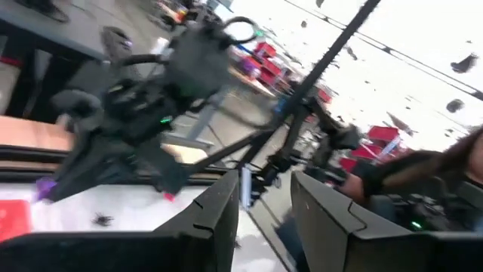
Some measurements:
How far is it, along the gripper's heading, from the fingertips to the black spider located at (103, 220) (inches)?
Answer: about 10.5 inches
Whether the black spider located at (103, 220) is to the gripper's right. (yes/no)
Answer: no
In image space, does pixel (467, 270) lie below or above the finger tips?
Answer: below
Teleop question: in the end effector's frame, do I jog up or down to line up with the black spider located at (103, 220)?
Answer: down
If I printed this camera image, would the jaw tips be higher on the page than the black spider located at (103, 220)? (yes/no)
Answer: yes
